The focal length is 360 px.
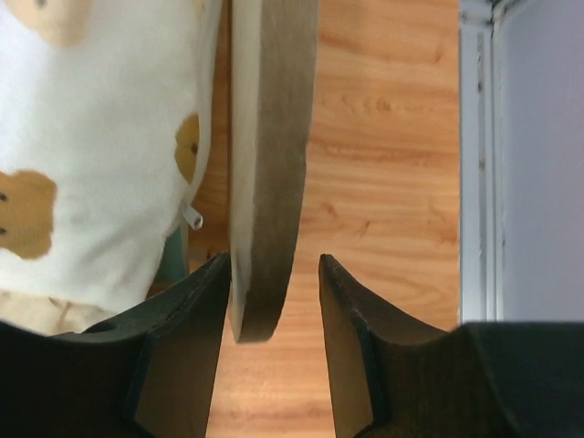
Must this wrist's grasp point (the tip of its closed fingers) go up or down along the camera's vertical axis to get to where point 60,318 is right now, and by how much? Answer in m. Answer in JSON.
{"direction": "down", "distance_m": 0.024}

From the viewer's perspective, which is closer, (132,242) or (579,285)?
(132,242)

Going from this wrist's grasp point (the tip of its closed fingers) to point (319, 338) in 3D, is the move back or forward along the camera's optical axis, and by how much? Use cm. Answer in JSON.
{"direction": "forward", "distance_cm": 17.2}

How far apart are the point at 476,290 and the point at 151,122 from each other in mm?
365

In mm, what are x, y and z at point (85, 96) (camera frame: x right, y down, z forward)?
(-75, -44, 129)

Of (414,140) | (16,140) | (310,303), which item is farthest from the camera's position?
(414,140)

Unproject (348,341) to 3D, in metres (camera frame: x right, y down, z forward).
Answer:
(0.013, 0.029, 0.081)

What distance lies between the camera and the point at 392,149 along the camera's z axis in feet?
1.172

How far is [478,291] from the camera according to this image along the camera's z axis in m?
0.377

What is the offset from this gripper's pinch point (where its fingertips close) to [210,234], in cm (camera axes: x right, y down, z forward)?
(-6.1, -0.4, 15.4)

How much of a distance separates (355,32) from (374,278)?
0.251 meters

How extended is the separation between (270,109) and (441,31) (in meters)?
0.393

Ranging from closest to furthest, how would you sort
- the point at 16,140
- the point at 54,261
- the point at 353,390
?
the point at 353,390 < the point at 16,140 < the point at 54,261

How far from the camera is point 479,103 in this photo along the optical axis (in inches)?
15.82

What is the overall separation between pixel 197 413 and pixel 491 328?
89 mm

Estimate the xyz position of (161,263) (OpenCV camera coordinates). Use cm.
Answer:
(-6.1, 2.2, 16.7)

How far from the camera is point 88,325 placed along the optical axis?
0.157m

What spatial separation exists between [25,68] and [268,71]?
0.309 ft

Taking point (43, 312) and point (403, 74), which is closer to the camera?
point (43, 312)

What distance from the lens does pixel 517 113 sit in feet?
1.345

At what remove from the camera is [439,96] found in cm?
37.6

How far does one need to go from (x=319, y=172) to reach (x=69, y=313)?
0.239 meters

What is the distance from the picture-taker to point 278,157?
85 mm

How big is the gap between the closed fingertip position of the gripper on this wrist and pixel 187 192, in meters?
0.052

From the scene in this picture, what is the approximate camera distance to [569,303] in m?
0.338

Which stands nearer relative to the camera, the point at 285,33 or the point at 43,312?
the point at 285,33

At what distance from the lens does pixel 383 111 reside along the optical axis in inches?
14.17
